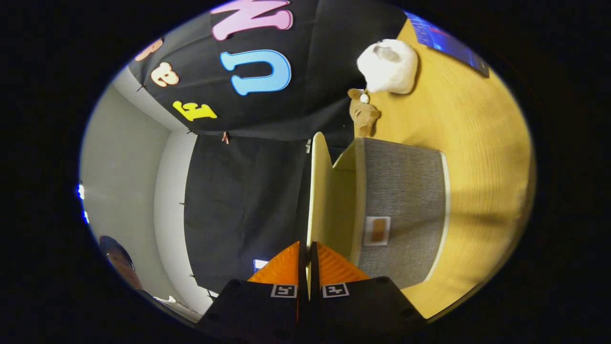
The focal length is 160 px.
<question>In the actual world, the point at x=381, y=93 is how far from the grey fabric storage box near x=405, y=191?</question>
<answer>Roughly 43.9 centimetres in a straight line.</answer>
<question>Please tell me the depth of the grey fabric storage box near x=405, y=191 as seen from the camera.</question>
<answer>Estimated at 17.2 centimetres.</answer>
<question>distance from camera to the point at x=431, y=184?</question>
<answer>Roughly 17.6 centimetres from the viewpoint.</answer>
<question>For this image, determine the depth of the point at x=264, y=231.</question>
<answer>Somewhere near 103.7 centimetres.</answer>
